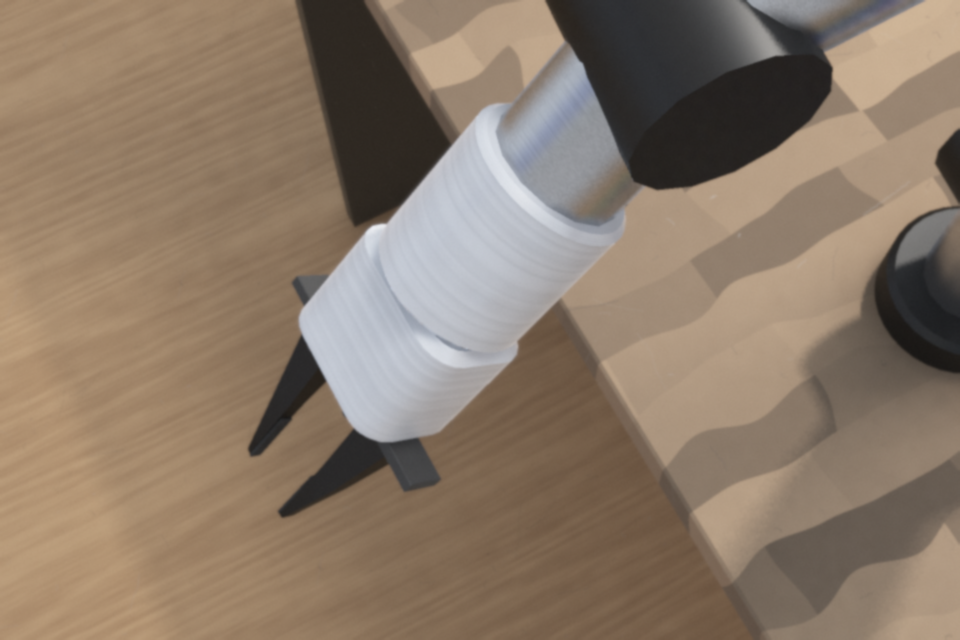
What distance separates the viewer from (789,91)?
0.422 m

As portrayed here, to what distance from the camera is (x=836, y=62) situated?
84.5 cm

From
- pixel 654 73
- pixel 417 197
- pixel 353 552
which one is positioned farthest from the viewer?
pixel 353 552

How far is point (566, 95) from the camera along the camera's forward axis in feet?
1.452

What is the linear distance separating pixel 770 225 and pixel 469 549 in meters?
0.642

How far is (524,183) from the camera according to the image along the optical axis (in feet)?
1.505

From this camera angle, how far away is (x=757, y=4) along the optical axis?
40.4 cm

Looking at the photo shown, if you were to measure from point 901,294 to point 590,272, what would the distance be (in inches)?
7.16

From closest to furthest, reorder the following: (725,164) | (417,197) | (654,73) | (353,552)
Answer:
1. (654,73)
2. (725,164)
3. (417,197)
4. (353,552)

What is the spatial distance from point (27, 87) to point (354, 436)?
3.846 ft

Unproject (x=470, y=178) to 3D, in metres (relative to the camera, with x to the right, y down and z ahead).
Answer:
(-0.003, -0.051, 0.465)

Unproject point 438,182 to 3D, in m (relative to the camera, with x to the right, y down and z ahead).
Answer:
(-0.015, -0.051, 0.480)

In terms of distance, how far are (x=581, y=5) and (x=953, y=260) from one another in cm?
36.2

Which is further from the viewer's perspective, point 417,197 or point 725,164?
point 417,197

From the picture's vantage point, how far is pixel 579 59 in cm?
43.8

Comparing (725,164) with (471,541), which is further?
(471,541)

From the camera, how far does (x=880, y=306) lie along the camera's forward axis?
0.766 m

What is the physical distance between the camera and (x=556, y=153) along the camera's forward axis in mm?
449

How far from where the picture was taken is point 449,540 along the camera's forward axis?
134.1 cm

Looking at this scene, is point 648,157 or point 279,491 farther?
point 279,491

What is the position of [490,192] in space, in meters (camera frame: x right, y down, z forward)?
(0.004, -0.045, 0.459)

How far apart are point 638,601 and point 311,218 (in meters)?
0.566

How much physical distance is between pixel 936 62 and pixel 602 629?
0.688 metres
